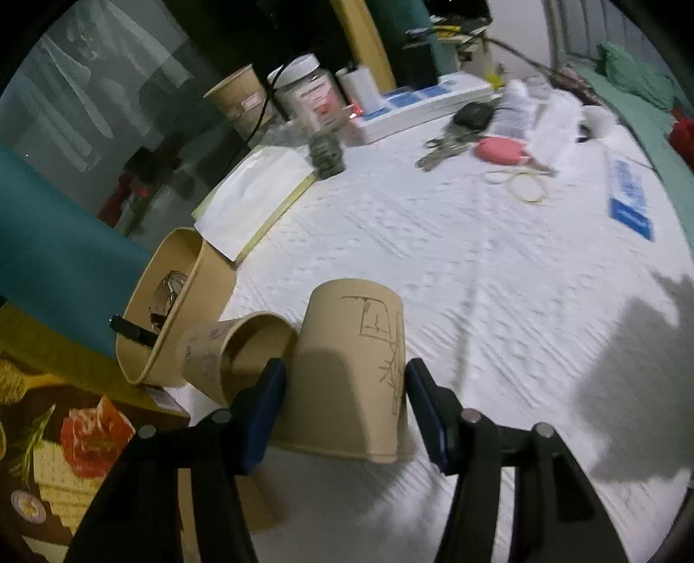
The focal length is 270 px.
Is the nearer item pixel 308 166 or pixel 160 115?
pixel 308 166

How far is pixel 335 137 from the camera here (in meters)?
0.29

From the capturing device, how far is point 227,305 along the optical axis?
0.26 meters

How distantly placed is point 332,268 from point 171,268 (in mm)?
204

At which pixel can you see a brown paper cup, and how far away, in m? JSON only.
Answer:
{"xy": [351, 373], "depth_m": 0.100}

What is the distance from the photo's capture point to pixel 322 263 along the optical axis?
232 mm

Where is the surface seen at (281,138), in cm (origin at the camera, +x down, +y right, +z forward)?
(-20.1, -8.0, 29.3)

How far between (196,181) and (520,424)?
0.87 metres

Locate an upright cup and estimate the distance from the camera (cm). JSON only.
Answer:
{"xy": [239, 104], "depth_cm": 26.8}

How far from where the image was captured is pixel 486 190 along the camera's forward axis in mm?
198

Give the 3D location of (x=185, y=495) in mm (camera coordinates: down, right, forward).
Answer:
(130, -102, 112)

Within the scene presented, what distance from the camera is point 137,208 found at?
19.66 inches

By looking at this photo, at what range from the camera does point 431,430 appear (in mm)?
78

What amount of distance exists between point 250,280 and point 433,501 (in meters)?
0.25

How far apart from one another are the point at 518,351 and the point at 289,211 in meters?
0.26

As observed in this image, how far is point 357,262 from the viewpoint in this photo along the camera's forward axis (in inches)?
8.57

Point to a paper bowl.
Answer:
(174, 299)

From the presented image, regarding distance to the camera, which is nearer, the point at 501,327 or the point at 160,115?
the point at 501,327

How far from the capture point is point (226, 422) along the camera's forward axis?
72mm

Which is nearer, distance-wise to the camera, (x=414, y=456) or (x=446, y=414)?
(x=446, y=414)
